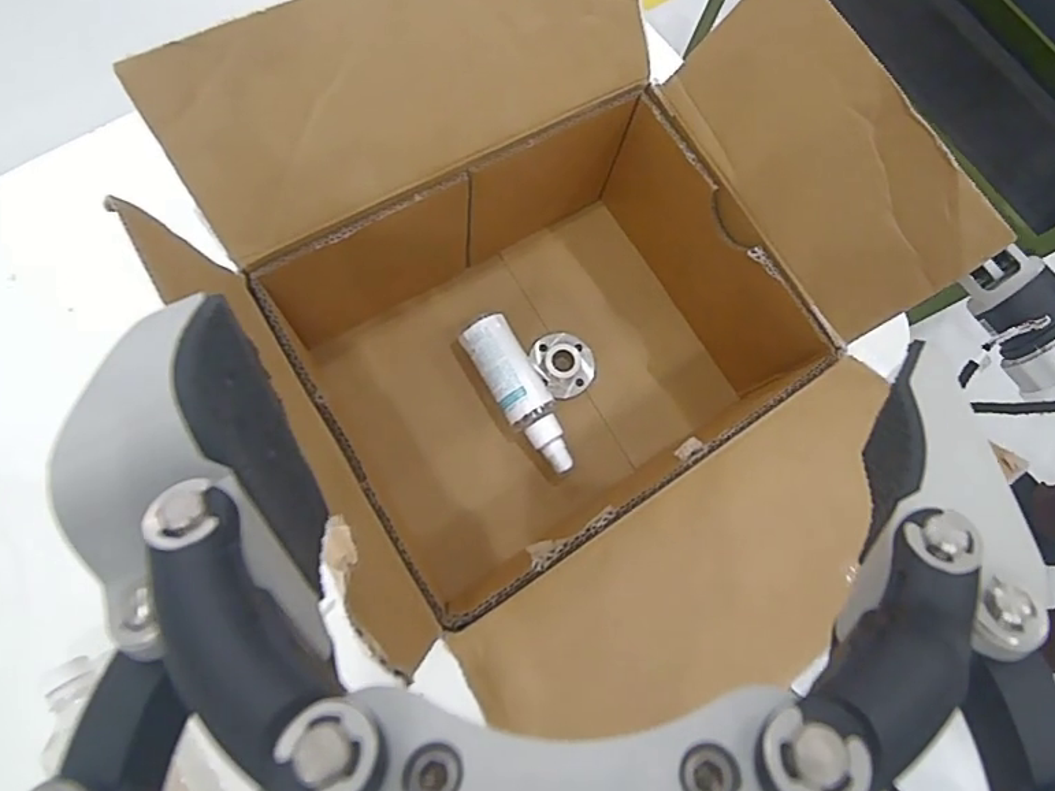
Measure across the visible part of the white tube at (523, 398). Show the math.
Actual span: about 13.5 cm
Edges: (476, 320), (567, 471)
Span in pixels = sqrt((567 - 476)^2 + (471 - 320)^2) = 176 px
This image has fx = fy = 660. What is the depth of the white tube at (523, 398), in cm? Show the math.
Depth = focal length * actual span / span in pixels = 660 * 13.5 / 176 = 50.6 cm
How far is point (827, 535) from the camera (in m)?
0.367
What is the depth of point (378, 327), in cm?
53.3
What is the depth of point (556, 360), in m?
0.548
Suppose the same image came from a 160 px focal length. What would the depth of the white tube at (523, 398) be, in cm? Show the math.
Depth = focal length * actual span / span in pixels = 160 * 13.5 / 176 = 12.3 cm
